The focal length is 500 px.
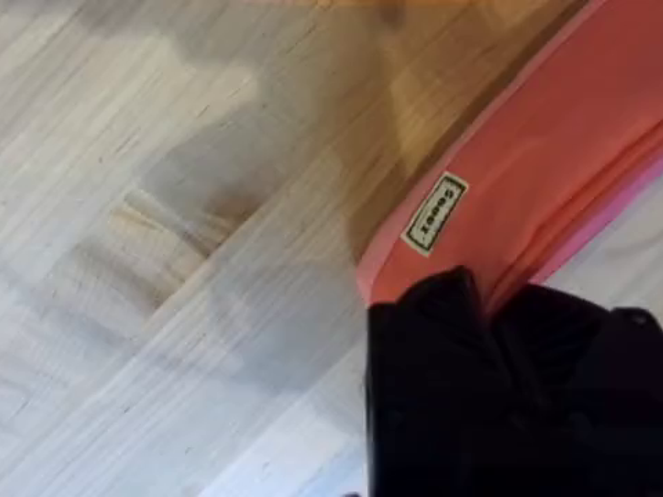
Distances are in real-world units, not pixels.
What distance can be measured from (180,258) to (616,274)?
0.255 meters

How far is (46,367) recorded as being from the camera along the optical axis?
9.69 inches

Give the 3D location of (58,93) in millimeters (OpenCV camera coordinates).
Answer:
(-111, -63, 213)

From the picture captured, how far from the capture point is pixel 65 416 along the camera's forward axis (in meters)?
0.256

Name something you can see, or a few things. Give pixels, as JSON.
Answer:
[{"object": "bag", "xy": [584, 124]}, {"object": "small label", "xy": [435, 214]}]

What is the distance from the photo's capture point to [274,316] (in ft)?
0.861

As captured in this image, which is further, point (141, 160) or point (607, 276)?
point (607, 276)

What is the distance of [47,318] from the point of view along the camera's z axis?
0.785 ft

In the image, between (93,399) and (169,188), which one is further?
(93,399)

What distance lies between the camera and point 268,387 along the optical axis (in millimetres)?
274

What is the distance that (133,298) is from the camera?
0.802 ft

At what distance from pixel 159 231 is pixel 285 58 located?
9.7 cm

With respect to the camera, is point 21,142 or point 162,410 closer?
point 21,142

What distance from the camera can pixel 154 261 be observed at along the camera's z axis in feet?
0.790

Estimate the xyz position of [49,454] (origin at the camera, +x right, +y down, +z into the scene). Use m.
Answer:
(-0.142, 0.104, 0.260)

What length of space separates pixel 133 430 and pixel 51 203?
122 mm

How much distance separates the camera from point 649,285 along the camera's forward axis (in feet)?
1.019

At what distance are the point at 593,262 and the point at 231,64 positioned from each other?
0.232 metres
